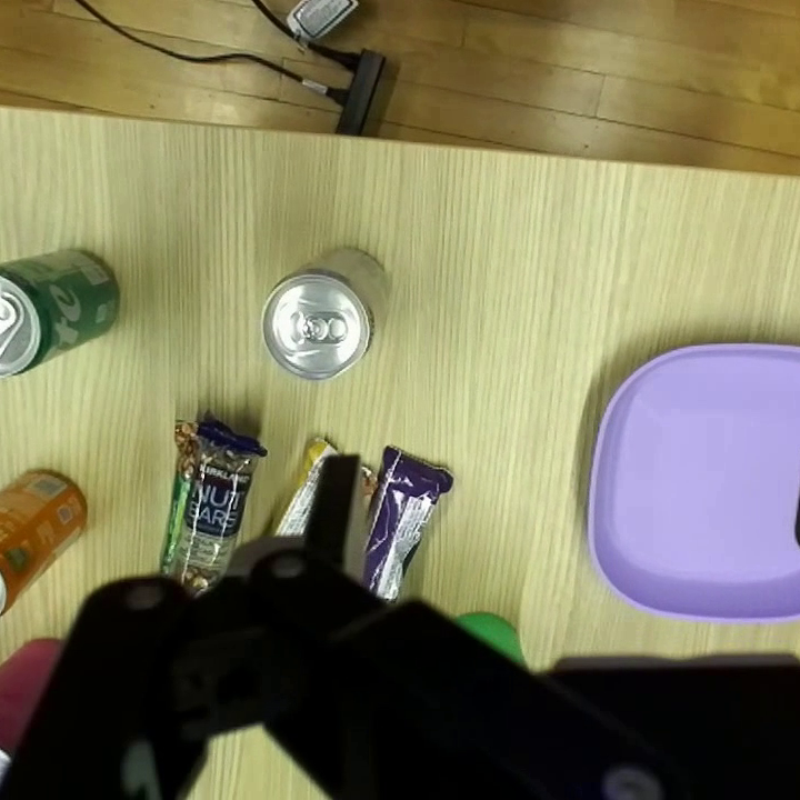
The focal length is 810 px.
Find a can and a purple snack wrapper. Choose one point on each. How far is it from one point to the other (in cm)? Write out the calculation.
Can: pixel (25, 309), depth ≈ 40.5 cm
Purple snack wrapper: pixel (415, 481), depth ≈ 52.2 cm
Difference across the image ≈ 21.5 cm
Depth difference = 52.2 − 40.5 = 11.7 cm
Total distance = √(difference across the image² + depth difference²) = √(21.5² + 11.7²) = 24.5 cm
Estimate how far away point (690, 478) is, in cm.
52.7
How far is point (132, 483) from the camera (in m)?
0.539
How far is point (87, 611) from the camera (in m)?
0.107
